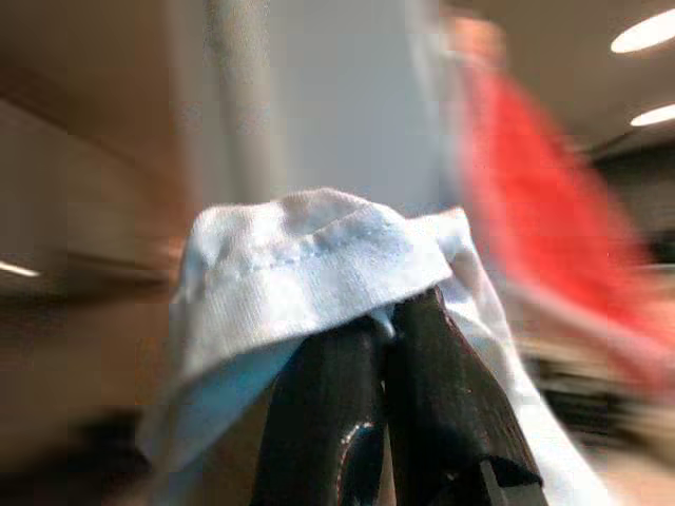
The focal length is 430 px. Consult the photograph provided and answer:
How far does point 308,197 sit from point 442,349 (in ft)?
0.159

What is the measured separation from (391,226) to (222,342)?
3.6cm

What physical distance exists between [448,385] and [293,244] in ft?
0.123

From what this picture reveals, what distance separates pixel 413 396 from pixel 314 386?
15 mm

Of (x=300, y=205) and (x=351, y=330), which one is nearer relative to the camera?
(x=351, y=330)

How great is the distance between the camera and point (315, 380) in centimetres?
6.2

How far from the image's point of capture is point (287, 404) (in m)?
0.061

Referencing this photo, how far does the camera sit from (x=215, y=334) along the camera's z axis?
7.1 centimetres

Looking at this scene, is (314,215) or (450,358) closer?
(450,358)

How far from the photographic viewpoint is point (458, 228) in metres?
0.110

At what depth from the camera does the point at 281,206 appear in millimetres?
99

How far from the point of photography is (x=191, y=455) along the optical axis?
80mm

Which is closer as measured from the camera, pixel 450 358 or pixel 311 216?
pixel 450 358

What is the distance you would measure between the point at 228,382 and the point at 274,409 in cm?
1.3

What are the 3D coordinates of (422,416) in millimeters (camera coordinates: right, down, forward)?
(12, 24, 61)

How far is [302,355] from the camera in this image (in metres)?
0.068

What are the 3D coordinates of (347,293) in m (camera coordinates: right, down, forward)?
(0.001, 0.007, 0.073)

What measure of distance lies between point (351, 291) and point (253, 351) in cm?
1.9

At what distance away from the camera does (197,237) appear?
9.0 centimetres

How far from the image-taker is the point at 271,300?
7.2 centimetres

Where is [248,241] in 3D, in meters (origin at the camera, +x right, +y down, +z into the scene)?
(-0.018, -0.002, 0.085)
